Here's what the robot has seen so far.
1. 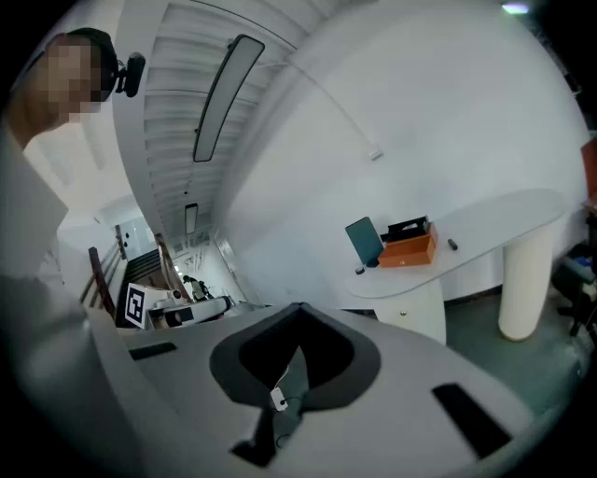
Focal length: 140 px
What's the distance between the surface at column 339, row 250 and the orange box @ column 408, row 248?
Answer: approx. 0.67 m
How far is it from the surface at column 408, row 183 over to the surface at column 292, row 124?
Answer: approx. 1.02 m
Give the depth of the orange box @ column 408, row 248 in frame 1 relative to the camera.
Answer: approx. 0.58 m
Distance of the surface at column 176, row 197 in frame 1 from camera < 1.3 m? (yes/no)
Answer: no
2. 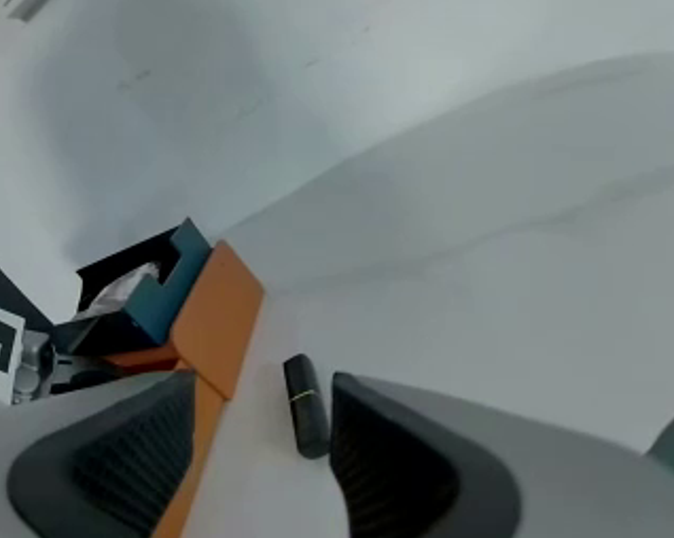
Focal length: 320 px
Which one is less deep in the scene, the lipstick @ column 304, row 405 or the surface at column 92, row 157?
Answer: the lipstick @ column 304, row 405
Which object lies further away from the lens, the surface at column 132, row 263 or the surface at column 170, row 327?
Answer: the surface at column 132, row 263
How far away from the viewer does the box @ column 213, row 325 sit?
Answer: approx. 0.25 m
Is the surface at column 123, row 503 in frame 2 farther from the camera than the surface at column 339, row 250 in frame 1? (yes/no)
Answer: no
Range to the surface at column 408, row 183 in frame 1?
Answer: approx. 0.71 m
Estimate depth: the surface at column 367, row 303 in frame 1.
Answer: approx. 1.22 m
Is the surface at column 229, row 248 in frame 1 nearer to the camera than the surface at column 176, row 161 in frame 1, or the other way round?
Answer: the surface at column 176, row 161 in frame 1
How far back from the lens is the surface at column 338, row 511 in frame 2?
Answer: approx. 0.17 m
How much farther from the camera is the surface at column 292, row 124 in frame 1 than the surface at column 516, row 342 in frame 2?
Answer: 0.82 m
